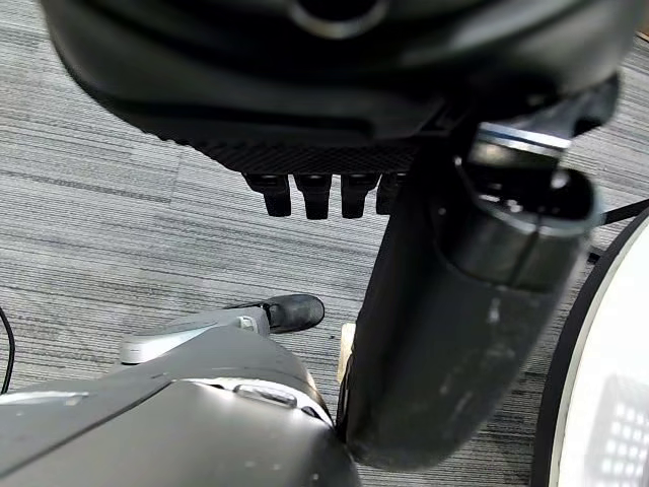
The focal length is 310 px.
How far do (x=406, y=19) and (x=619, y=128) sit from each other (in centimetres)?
108.6

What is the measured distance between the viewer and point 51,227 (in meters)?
0.543

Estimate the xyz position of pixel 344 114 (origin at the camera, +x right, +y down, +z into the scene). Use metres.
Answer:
(0.001, -0.024, 0.051)

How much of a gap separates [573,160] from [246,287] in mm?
814

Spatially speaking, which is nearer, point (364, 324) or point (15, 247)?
point (364, 324)

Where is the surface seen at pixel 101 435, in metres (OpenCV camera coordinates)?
(-0.051, 0.038, 0.065)

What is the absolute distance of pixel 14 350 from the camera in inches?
20.01

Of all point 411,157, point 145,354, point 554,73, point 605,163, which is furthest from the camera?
point 605,163

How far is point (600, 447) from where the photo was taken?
25.0cm

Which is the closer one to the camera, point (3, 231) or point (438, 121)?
point (438, 121)

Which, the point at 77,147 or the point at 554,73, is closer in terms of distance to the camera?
the point at 554,73

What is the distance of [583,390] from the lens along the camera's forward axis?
0.259 metres

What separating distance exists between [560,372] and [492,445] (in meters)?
0.430

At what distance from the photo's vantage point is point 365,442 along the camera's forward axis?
0.086 metres

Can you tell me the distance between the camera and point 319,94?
48 millimetres

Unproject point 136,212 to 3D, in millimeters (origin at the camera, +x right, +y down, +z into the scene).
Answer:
(-375, -80, 569)

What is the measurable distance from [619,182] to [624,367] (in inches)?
28.48

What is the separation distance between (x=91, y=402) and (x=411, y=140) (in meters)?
0.100

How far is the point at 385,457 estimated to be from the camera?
0.277 ft

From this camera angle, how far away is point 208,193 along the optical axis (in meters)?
0.594

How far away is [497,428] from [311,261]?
494mm

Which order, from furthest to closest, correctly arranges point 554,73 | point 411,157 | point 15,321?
point 15,321 > point 411,157 > point 554,73

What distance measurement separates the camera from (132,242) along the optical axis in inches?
22.03
